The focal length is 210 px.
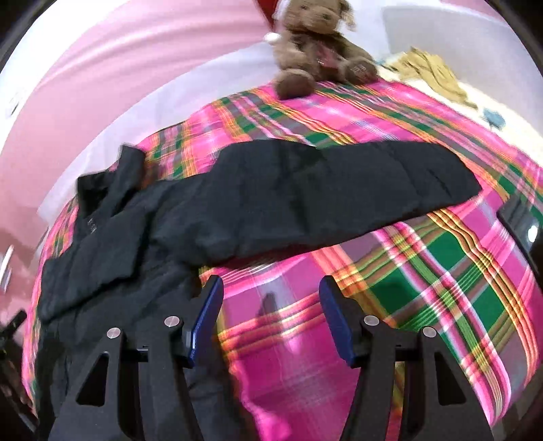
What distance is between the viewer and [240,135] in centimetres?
44.0

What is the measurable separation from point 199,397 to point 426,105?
0.649m

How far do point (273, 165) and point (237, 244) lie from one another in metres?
0.093

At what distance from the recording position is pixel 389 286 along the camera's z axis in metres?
0.151

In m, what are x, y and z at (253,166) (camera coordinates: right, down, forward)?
(-0.017, -0.066, 0.216)

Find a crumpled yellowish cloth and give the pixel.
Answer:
(431, 71)

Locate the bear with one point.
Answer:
(316,48)

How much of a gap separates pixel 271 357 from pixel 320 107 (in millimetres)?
493

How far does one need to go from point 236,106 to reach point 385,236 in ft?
1.940

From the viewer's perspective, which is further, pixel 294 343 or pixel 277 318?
pixel 277 318

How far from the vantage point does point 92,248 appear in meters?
0.207

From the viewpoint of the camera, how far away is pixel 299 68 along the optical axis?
451mm

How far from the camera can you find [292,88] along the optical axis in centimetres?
47.9

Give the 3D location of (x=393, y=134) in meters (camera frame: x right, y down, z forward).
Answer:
(0.213, -0.161, 0.289)

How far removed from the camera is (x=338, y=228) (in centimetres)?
19.2

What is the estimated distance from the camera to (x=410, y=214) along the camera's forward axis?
0.593 feet

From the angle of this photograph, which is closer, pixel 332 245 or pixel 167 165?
pixel 332 245

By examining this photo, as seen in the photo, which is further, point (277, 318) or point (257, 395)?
point (277, 318)

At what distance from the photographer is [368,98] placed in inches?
16.47
